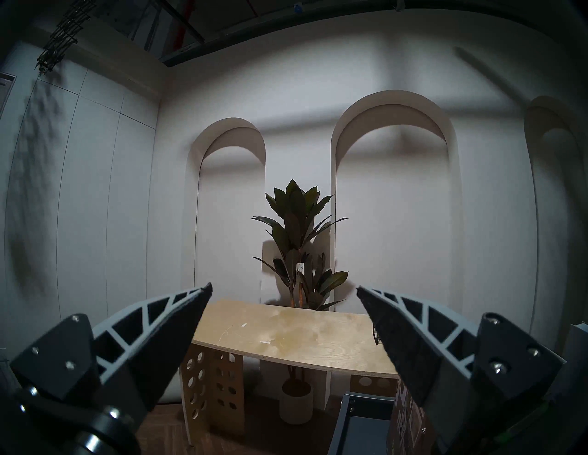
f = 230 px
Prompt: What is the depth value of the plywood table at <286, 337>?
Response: 96.9 centimeters.

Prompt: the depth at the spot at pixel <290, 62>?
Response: 165.9 centimeters.

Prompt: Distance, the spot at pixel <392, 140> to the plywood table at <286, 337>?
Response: 147.2 centimeters.

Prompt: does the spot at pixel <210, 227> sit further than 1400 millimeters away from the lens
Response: Yes.

